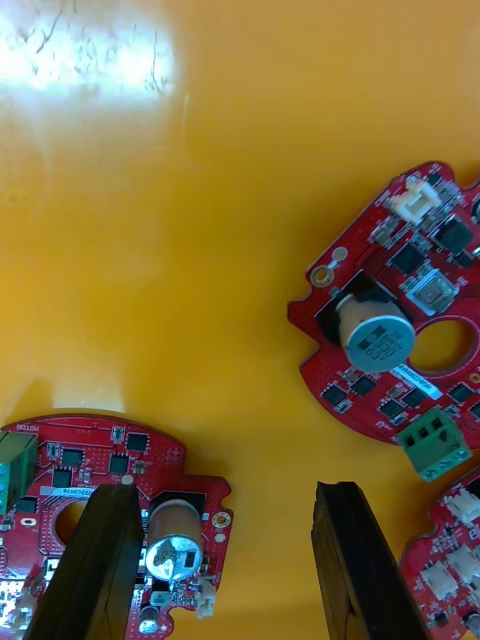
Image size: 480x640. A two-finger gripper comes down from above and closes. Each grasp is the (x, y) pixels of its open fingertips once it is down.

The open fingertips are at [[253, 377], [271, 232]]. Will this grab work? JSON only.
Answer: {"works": false, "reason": "misses"}

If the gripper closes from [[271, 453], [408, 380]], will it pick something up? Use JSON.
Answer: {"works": false, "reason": "misses"}

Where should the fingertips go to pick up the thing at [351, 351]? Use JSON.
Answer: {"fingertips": [[287, 353], [438, 278]]}

